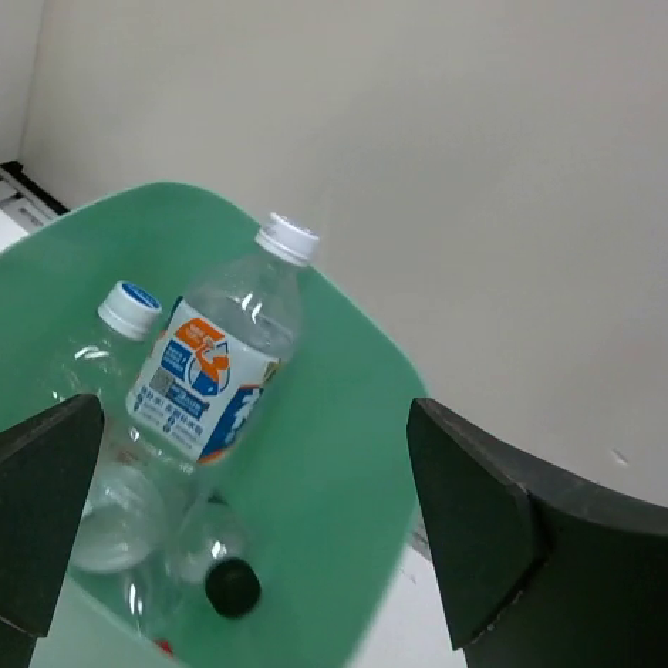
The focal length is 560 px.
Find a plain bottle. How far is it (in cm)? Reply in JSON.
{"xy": [128, 309], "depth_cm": 29.7}
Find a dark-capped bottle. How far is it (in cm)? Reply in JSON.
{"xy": [232, 586], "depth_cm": 35.2}
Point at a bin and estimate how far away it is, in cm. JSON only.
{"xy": [346, 455], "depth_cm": 32.7}
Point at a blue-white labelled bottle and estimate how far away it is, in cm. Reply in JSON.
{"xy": [213, 373], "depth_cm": 27.8}
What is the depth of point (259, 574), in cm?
36.3
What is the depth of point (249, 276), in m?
0.287
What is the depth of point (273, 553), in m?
0.365
